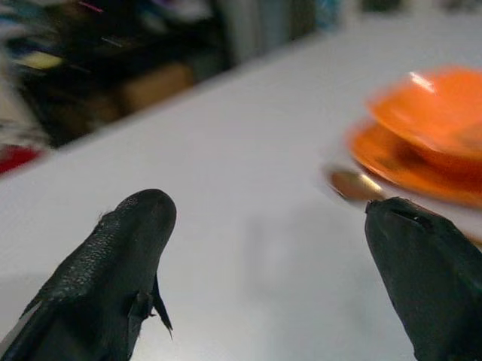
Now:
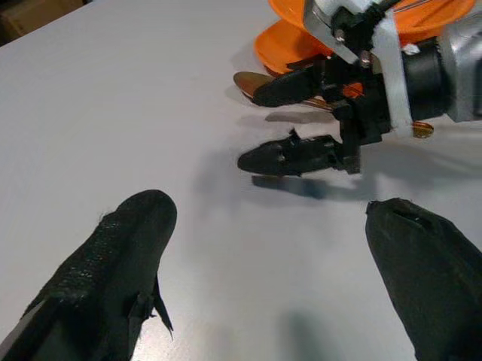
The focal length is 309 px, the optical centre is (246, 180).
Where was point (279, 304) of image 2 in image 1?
out of view
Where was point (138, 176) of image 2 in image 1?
[225, 251]
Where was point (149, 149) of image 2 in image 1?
[237, 226]
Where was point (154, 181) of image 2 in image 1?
[239, 258]
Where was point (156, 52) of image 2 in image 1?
[250, 138]
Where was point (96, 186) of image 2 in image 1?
[188, 255]
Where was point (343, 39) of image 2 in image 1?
moved
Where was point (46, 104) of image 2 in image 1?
[156, 174]
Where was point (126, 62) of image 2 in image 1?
[224, 145]
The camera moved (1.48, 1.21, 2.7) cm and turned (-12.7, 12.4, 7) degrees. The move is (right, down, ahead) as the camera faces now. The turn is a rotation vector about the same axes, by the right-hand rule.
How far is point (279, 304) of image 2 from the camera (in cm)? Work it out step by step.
Same point in image 1: out of view, so can't triangulate
Depth ≈ 18.9 cm
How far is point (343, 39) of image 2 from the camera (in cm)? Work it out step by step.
Same point in image 1: it moved, so can't triangulate
Depth ≈ 16.8 cm
